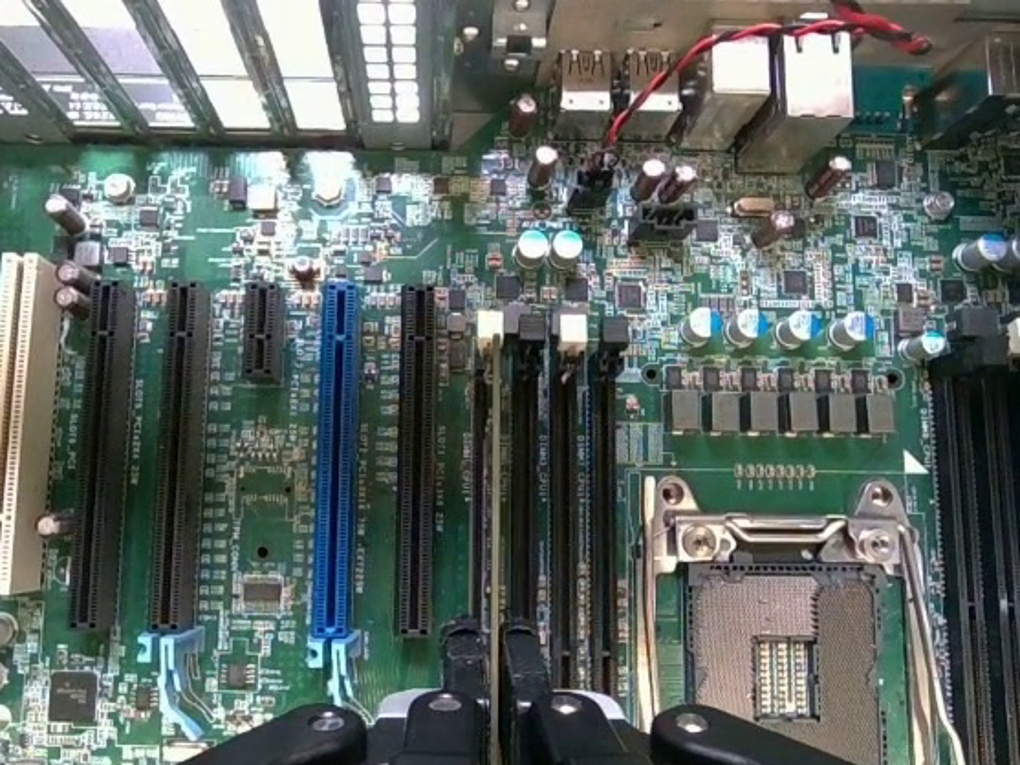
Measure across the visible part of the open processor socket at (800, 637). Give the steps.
Real span ≈ 7.5 cm
Edge pixels: (635, 635), (932, 640)
Apparent span = √((932 − 635)² + (640 − 635)²) = 297 px
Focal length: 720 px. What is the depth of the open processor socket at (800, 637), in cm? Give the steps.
Depth = focal length × real span / apparent span = 720 × 7.5 / 297 = 18.2 cm
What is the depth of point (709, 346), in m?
0.20
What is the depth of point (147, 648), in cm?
17.1
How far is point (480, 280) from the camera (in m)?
0.20
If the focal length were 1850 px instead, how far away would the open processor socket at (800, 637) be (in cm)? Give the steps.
Depth = focal length × real span / apparent span = 1850 × 7.5 / 297 = 46.7 cm
